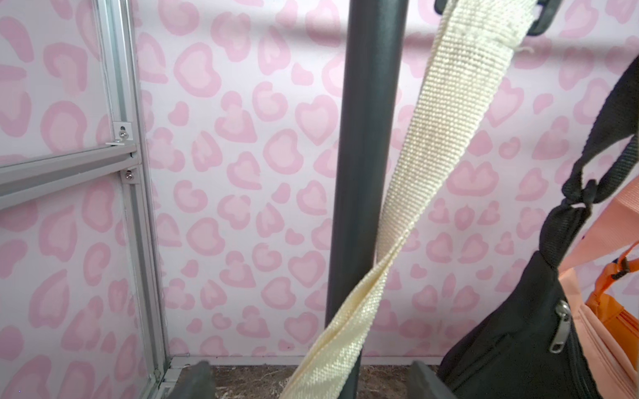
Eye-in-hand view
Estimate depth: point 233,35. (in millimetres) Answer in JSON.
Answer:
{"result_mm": 438}
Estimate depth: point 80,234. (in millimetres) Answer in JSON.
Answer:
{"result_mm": 357}
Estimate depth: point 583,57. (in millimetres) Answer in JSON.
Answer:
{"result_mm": 507}
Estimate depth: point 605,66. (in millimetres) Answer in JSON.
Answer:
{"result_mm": 514}
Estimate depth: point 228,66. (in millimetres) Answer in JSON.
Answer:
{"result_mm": 447}
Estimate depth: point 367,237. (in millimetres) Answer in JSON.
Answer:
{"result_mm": 121}
